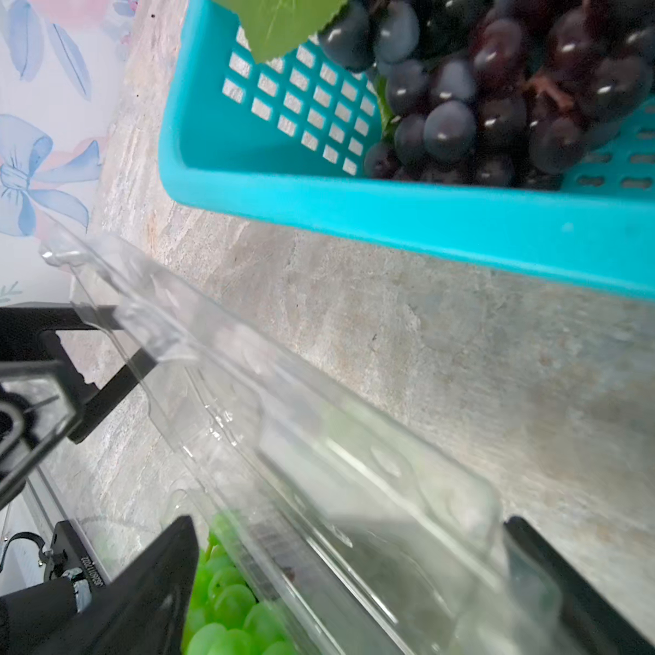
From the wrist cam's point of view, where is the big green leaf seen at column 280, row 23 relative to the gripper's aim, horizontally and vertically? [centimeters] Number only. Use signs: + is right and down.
[-2.9, -11.8]
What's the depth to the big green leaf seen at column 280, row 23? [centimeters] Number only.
12.2
